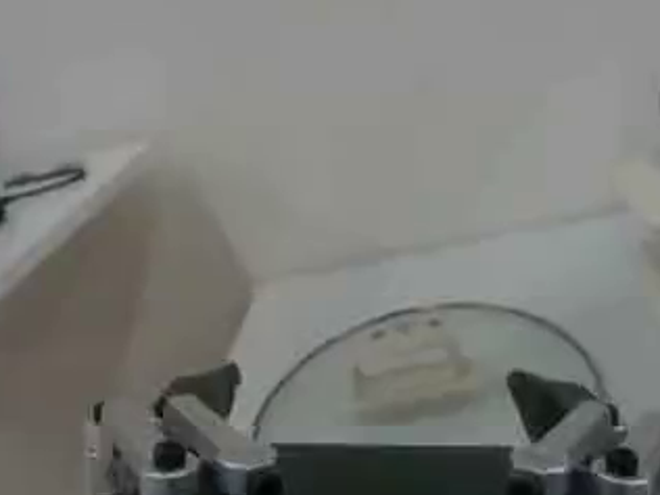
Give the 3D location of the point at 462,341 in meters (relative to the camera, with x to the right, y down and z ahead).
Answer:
(0.121, 0.084, 0.628)

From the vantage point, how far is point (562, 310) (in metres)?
0.62

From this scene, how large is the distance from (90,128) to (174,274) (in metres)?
0.21

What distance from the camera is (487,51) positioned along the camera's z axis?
27.40 inches

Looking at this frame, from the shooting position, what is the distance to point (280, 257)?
0.85 metres

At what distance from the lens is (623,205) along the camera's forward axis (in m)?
0.74

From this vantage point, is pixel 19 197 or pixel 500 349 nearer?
pixel 500 349

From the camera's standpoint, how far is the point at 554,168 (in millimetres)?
739

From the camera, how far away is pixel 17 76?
2.612 feet

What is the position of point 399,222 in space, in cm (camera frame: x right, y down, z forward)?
(8.2, -3.0, 80.0)

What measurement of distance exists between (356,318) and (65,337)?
0.46 meters

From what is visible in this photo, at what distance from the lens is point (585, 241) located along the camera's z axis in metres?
0.71

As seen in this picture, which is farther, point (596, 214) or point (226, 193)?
point (226, 193)

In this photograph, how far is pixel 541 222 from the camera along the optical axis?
30.21 inches

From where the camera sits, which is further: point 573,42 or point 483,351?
point 573,42

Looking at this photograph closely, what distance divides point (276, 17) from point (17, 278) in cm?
37.3

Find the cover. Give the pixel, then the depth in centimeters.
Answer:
(410, 372), 54.2 centimeters

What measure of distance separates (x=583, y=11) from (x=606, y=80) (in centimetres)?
7.5
